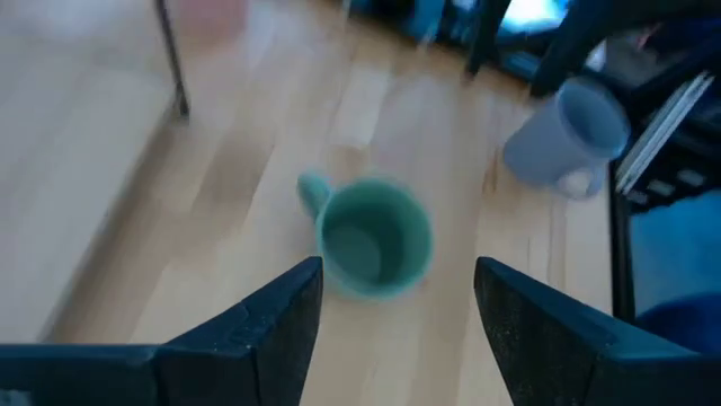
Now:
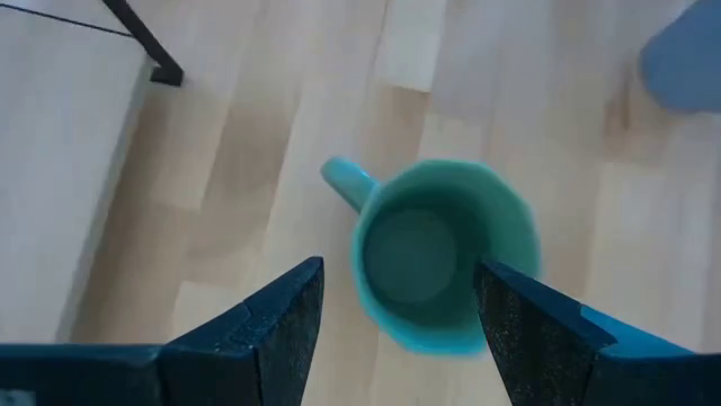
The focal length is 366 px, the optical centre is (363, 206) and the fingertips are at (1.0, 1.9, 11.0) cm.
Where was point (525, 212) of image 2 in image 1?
[429, 230]
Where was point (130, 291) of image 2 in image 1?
[119, 272]
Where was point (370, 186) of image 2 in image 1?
[328, 193]
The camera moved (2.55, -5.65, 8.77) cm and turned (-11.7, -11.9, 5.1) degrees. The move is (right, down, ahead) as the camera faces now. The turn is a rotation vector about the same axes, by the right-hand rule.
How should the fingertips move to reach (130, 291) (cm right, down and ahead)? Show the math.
Same point in image 1: (119, 272)
Lens distortion: small
Without the rotation = (119, 272) rotated by (11.7, 11.9, -5.1) degrees = (223, 209)
Parallax in x = 223 − 130 = 93 px
Pixels from centre = 223 − 363 = -140 px
Depth = (focal length × move right − pixels from centre × move ahead) ÷ parallax = (366 × 2.55 − (-140) × 8.77) ÷ 93 = (933.3 − (-1227.8)) ÷ 93 = 2161.1 ÷ 93 = 23.2 cm
Right of the camera ≈ -15.0 cm
Down from the camera ≈ 5.5 cm
From the fingertips = (right, down, depth) − fingertips = (-15.0, 5.5, 23.2) − (1.0, 1.9, 11.0) = (-16.0, 3.6, 12.2) cm
Is that point where the fingertips would close? no
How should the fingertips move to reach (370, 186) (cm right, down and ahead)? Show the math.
Same point in image 1: (328, 193)
Lens distortion: small
Without the rotation = (328, 193) rotated by (11.7, 11.9, -5.1) degrees = (400, 116)
Parallax in y = 116 − 186 = -70 px
Pixels from centre = 116 − 206 = -90 px
Depth = (focal length × move down − pixels from centre × move ahead) ÷ parallax = (366 × (-5.65) − (-90) × 8.77) ÷ (-70) = (-2067.9 − (-789.3)) ÷ (-70) = -1278.6 ÷ (-70) = 18.3 cm
Right of the camera = (x − centre x) × depth ÷ focal length = (370 − 363) × 18.3 ÷ 366 = 0.3 cm
Down from the camera = (y − centre y) × depth ÷ focal length = (186 − 206) × 18.3 ÷ 366 = -1.0 cm
From the fingertips = (right, down, depth) − fingertips = (0.3, -1.0, 18.3) − (1.0, 1.9, 11.0) = (-0.7, -2.9, 7.3) cm
Is that point where the fingertips would close? no
